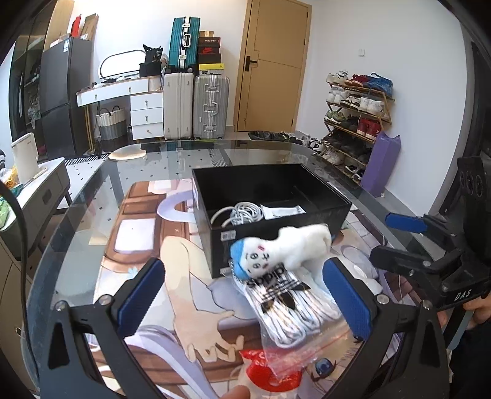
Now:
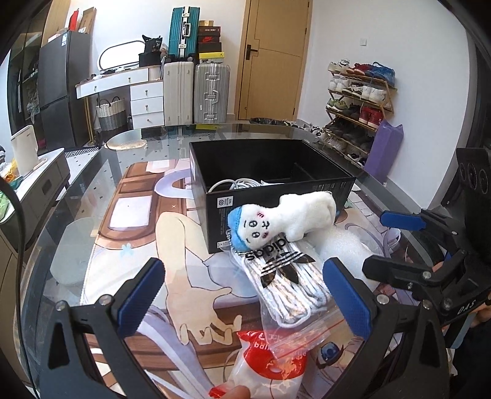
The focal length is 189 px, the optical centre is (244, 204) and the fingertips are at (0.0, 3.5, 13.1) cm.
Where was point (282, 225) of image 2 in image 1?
[281, 256]
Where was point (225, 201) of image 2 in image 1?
[228, 235]
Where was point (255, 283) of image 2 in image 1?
[255, 308]
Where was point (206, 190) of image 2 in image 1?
[208, 217]
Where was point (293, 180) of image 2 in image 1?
[292, 203]
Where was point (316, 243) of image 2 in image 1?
[312, 269]
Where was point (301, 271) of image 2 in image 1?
[298, 297]
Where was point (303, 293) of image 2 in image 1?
[299, 318]
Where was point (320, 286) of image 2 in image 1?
[314, 311]
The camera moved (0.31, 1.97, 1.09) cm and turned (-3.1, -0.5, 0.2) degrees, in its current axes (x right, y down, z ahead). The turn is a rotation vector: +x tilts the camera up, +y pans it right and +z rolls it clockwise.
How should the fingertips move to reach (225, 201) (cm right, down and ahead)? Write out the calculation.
Same point in image 1: (228, 235)
Lens distortion: small
Without the rotation = (228, 235) rotated by (3.1, 0.5, -0.2) degrees = (230, 225)
Shift in y = 225 - 201 = 24 px
Pixels from centre = 225 - 204 = 21 px
Depth = (focal length * move down - pixels from centre * move ahead) / shift = (189 * 1.97 - 21 * 1.09) / 24 = (372.33 - 22.89) / 24 = 349.44 / 24 = 14.6 cm
Right of the camera = (x - centre x) * depth / focal length = (225 - 244) * 14.6 / 189 = -1.5 cm
Down from the camera = (y - centre y) * depth / focal length = (201 - 204) * 14.6 / 189 = -0.2 cm
From the fingertips = (right, down, depth) - fingertips = (-1.5, -0.2, 14.6) - (0.0, 3.5, 13.1) = (-1.5, -3.7, 1.5) cm
Between the fingers? no
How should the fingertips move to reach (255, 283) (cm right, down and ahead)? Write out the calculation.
Same point in image 1: (255, 308)
Lens distortion: too large to triangulate
Estimated depth: about 12.8 cm
Right of the camera: about 0.8 cm
Down from the camera: about 5.7 cm
From the fingertips = (right, down, depth) - fingertips = (0.8, 5.7, 12.8) - (0.0, 3.5, 13.1) = (0.8, 2.2, -0.3) cm
Between the fingers? no
